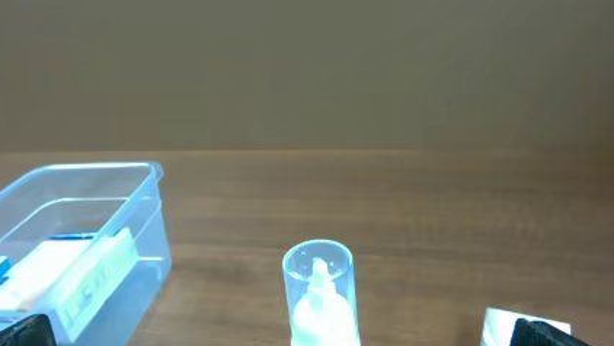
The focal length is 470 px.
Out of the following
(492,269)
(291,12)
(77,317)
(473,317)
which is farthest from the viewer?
(291,12)

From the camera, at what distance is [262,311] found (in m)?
0.36

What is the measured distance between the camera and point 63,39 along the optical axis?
2.070ft

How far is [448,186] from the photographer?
511 mm

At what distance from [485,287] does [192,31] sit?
0.44 metres

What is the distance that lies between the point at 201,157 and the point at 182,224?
0.565ft

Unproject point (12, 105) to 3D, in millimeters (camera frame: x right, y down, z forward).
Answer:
(-451, -104, 706)

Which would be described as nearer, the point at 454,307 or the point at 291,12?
the point at 454,307

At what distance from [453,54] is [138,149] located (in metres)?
0.46

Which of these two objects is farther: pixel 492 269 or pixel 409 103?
pixel 409 103

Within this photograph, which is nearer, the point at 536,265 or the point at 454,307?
the point at 454,307

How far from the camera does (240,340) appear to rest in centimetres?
33.9

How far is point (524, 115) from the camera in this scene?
558 mm

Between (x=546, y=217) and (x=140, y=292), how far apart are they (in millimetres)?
364

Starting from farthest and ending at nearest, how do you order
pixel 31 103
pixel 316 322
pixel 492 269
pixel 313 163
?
pixel 31 103, pixel 313 163, pixel 492 269, pixel 316 322

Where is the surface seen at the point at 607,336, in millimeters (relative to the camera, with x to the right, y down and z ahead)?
(198, 108, 314)

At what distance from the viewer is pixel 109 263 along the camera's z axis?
31.1cm

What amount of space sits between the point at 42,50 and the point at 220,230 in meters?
0.40

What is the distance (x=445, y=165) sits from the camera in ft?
1.82

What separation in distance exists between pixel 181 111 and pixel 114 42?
124mm

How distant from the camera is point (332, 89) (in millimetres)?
589

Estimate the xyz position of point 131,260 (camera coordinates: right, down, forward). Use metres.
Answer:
(-0.127, 0.064, 0.338)

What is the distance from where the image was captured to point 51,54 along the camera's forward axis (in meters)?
0.65
